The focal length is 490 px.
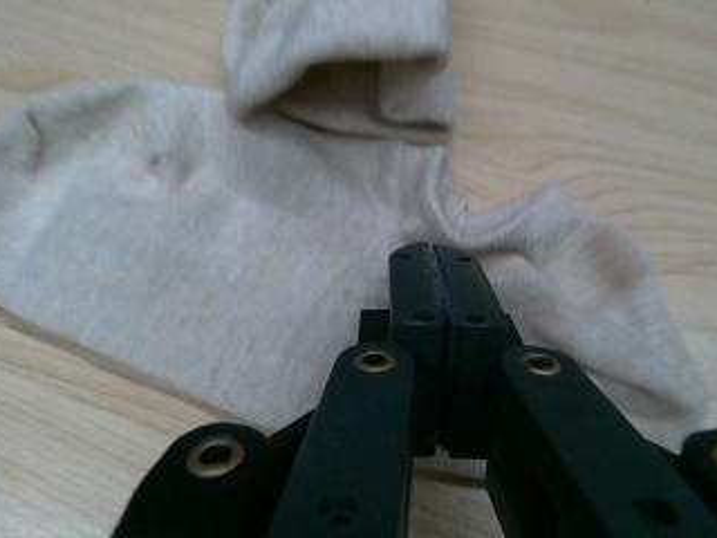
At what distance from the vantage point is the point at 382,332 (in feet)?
0.275

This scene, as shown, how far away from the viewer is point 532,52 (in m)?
0.162

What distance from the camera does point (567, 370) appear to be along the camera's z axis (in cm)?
6.7

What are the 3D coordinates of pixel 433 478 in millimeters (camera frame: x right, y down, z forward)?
(15, 41, 95)

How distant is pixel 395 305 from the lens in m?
0.080

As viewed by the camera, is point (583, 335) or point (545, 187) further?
point (545, 187)

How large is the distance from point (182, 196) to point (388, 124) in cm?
5.7

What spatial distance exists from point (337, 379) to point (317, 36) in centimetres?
7.8

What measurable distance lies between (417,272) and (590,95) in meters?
0.106

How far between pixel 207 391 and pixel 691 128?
0.522 ft

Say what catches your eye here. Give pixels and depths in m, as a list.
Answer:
- sock (196, 292): 0.118 m

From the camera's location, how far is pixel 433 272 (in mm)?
91

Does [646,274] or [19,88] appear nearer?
[646,274]

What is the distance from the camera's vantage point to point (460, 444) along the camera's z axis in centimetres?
7.6

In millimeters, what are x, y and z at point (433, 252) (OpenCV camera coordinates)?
(15, -3, 99)

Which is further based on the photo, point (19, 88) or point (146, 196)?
point (19, 88)

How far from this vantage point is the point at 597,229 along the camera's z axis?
0.352ft

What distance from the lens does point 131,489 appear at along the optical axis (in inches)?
3.98
